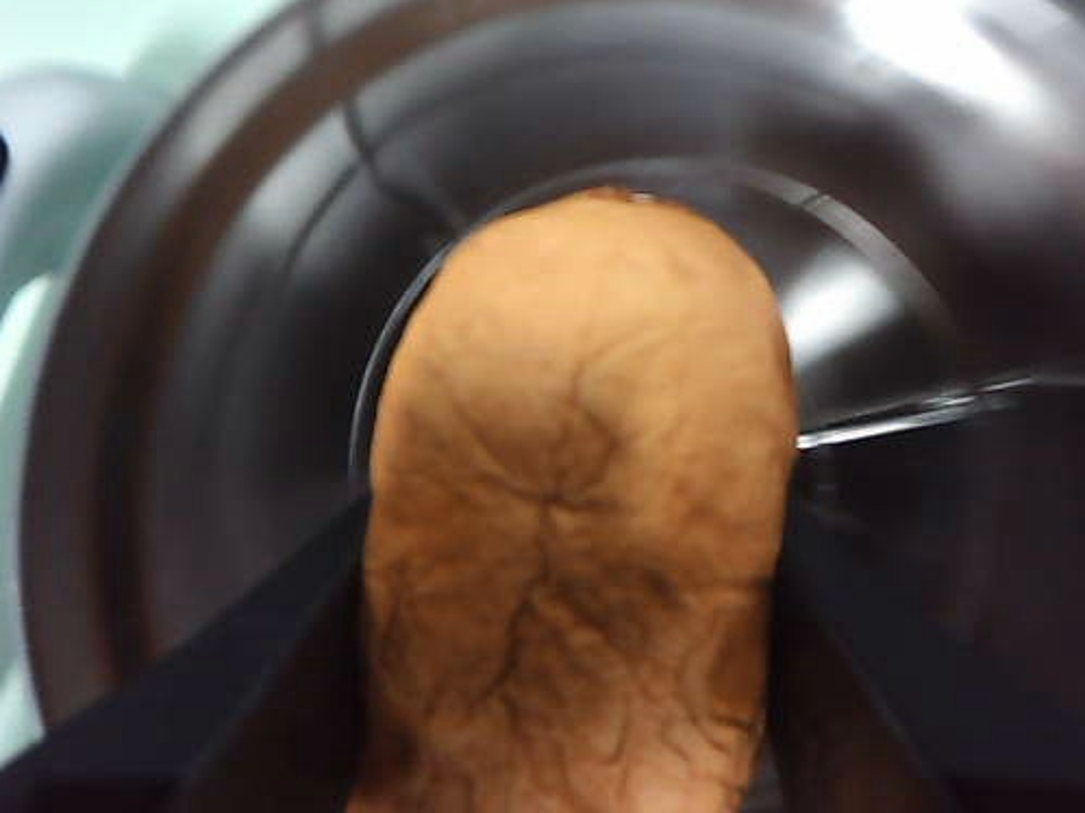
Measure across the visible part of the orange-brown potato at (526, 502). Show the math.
Actual size: about 4.3 cm
Edge pixels: (375, 495), (781, 516)
Size in pixels = sqrt((781 - 375)^2 + (516 - 495)^2) = 407 px
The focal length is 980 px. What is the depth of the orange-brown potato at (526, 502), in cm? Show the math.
Depth = focal length * actual size / size in pixels = 980 * 4.3 / 407 = 10.4 cm
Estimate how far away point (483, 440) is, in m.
0.102
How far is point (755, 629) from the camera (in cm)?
10.1
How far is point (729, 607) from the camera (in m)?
0.100
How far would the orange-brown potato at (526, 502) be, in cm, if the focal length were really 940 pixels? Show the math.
Depth = focal length * actual size / size in pixels = 940 * 4.3 / 407 = 9.9 cm
